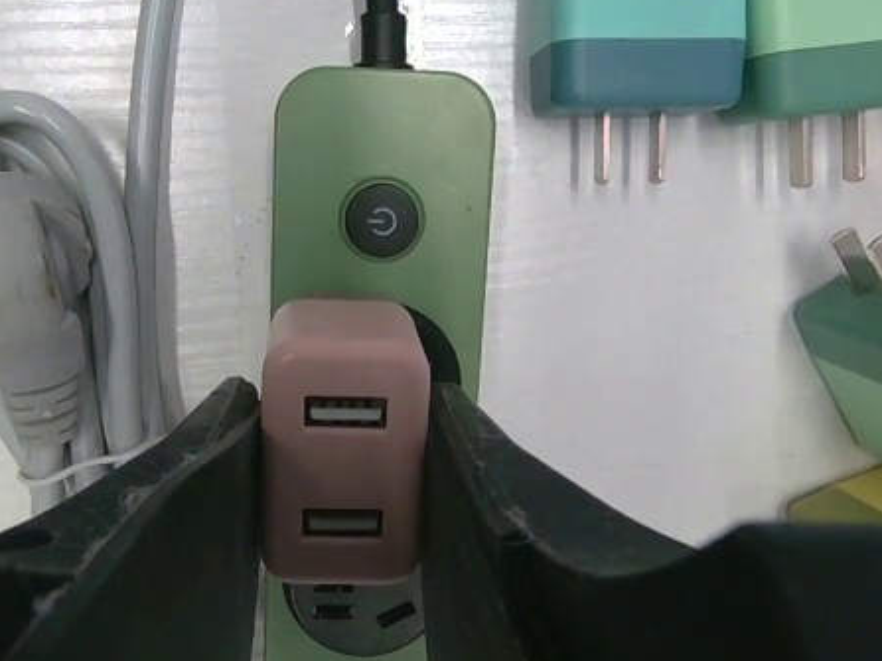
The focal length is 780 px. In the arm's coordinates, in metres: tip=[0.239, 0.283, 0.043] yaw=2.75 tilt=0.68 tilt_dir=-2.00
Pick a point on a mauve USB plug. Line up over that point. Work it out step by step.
Mauve USB plug: pixel (344, 494)
Spot straight below the gripper: (343, 396)
Gap right in the picture ~ 0.000 m
Gap up in the picture ~ -0.006 m
Picture right, in the arm's axes = (cos(yaw), sin(yaw)) = (cos(2.75), sin(2.75)) = (-0.924, 0.382)
Picture up, in the arm's axes = (-sin(yaw), cos(yaw)) = (-0.382, -0.924)
Move = gap right * picture right + gap up * picture up = 0.000 * (-0.924, 0.382) + (-0.006) * (-0.382, -0.924) = (0.002, 0.006) m
Target = tip + move = (0.239, 0.283) + (0.002, 0.006) = (0.241, 0.289) m
Length of the move = sqrt(0.002**2 + 0.006**2) = 0.006 m
Already lined up (within 0.02 m)? 0.006 < 0.02, so yes
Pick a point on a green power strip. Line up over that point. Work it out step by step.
Green power strip: pixel (381, 148)
Spot straight below the gripper: (343, 396)
Gap right in the picture ~ 0.009 m
Gap up in the picture ~ 0.047 m
Picture right, in the arm's axes = (cos(yaw), sin(yaw)) = (cos(2.75), sin(2.75)) = (-0.924, 0.382)
Picture up, in the arm's axes = (-sin(yaw), cos(yaw)) = (-0.382, -0.924)
Move = gap right * picture right + gap up * picture up = 0.009 * (-0.924, 0.382) + 0.047 * (-0.382, -0.924) = (-0.026, -0.040) m
Target = tip + move = (0.239, 0.283) + (-0.026, -0.040) = (0.213, 0.243) m
Length of the move = sqrt((-0.026)**2 + (-0.040)**2) = 0.048 m
Already lined up (within 0.02 m)? 0.048 >= 0.02, so no
